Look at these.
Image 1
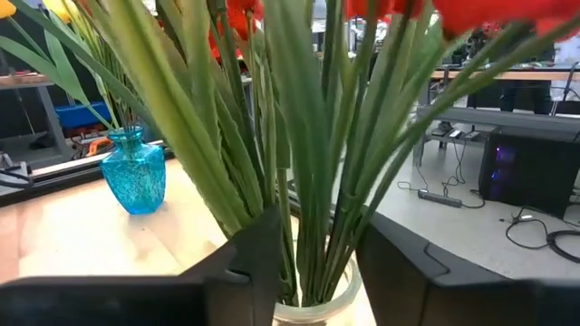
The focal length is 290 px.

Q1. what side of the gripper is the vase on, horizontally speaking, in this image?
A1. left

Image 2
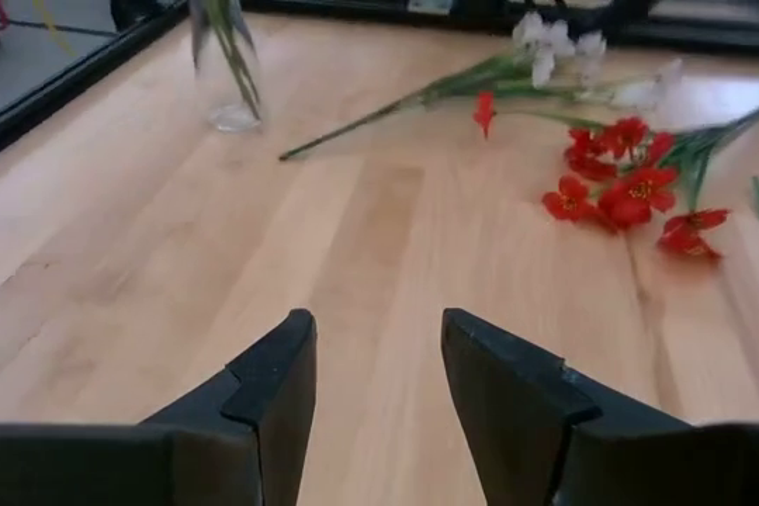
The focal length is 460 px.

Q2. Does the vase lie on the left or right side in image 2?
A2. left

